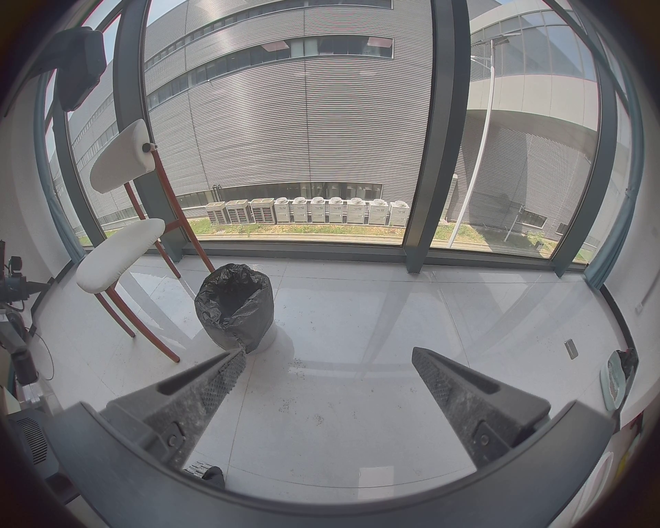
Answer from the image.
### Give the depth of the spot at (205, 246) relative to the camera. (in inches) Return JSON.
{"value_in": 40.1}

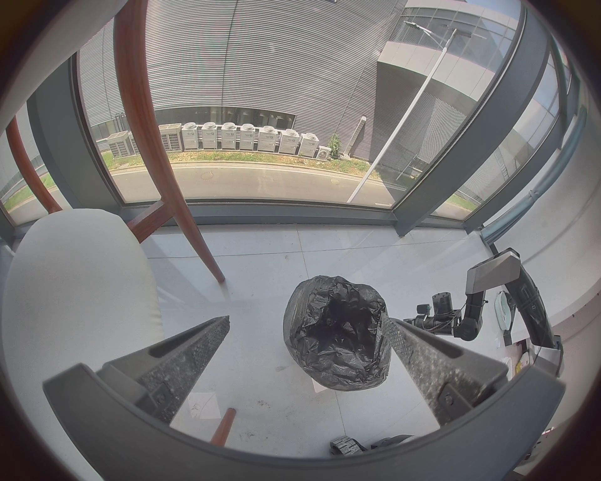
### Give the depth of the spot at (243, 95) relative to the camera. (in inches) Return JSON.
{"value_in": 13.1}

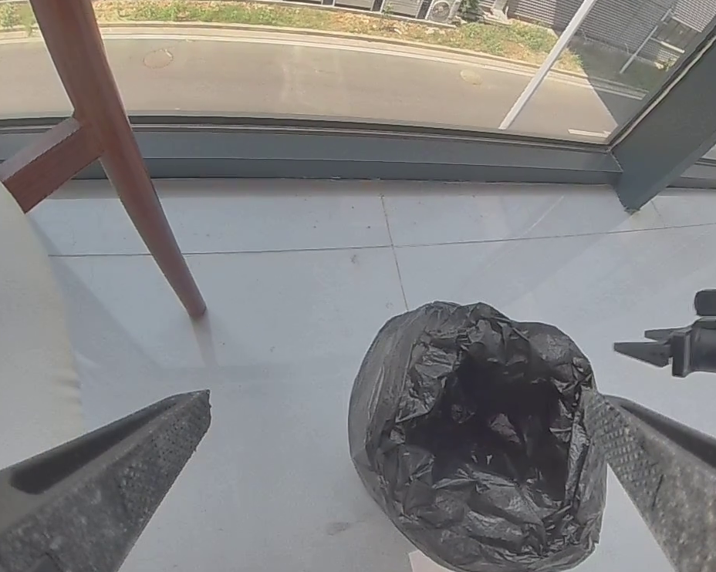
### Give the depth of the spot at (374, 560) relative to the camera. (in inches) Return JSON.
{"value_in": 19.1}

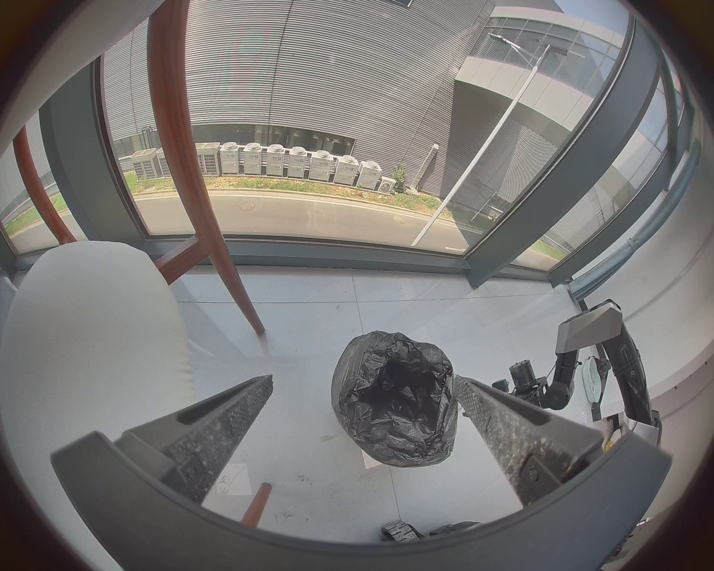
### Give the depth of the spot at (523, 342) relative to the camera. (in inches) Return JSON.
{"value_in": 33.3}

